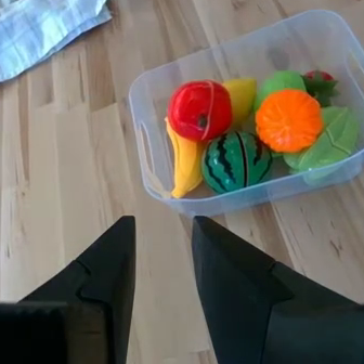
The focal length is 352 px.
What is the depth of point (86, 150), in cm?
43.8
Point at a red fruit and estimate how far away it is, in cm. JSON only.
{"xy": [199, 108], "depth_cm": 31.3}
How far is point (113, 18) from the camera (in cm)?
52.6
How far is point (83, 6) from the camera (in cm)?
52.5
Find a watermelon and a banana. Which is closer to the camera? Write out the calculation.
Watermelon: at (233, 163), depth ≈ 30.5 cm
Banana: at (184, 168), depth ≈ 34.0 cm
Compare the depths: 30.5 < 34.0
Answer: watermelon
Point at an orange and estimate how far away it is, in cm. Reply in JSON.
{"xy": [287, 121], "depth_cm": 28.4}
